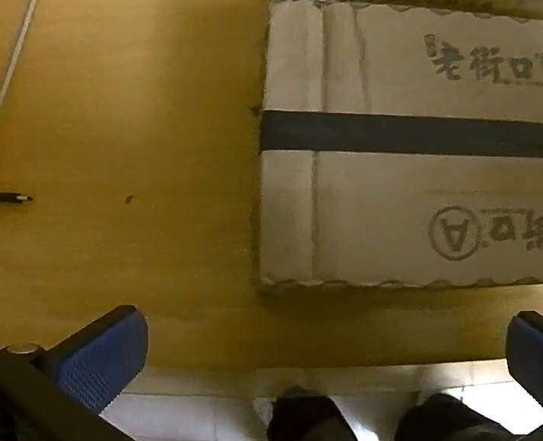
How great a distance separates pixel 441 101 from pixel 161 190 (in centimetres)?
16.4

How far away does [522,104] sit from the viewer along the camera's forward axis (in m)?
0.242

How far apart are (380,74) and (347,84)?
16 millimetres

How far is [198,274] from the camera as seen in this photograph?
0.316 meters

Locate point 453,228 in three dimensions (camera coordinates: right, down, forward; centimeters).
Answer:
(7.7, 0.4, 23.4)

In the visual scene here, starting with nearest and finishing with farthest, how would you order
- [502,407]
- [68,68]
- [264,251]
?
[264,251] < [502,407] < [68,68]

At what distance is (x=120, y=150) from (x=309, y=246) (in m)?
0.149

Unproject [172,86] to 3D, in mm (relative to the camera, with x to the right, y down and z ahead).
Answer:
(-60, -79, 331)

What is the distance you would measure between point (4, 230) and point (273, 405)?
187 millimetres

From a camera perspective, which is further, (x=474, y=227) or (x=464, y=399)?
(x=464, y=399)

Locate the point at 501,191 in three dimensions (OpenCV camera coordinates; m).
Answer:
(0.100, -0.012, 0.237)

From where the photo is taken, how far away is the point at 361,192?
0.773 feet

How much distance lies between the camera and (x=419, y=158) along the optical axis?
23.8 cm

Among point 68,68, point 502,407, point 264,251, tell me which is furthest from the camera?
point 68,68

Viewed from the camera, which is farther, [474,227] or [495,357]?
[495,357]

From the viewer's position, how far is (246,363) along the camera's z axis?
12.18 inches

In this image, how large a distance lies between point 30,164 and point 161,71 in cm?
9.8

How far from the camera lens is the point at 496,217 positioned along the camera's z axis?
0.771 ft

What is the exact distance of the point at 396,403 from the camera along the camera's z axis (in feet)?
0.998

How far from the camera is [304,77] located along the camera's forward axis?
0.797 ft

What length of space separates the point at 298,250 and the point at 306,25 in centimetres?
10.1

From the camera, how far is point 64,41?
0.336 meters
